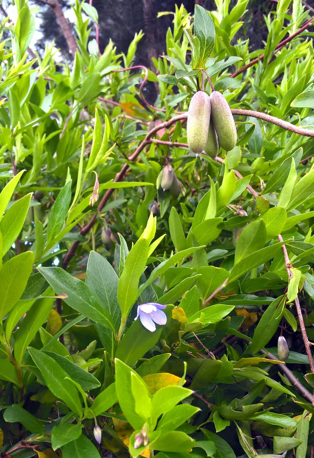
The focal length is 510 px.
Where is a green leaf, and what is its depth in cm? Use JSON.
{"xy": [132, 275], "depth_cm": 19.1}
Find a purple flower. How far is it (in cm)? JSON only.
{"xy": [151, 315], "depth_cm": 20.0}
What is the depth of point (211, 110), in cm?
24.0
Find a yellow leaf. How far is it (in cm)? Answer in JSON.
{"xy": [160, 381], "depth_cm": 19.7}
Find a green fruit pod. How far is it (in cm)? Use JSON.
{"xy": [198, 122], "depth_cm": 22.7}
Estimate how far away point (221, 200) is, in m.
0.253
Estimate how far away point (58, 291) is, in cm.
18.8
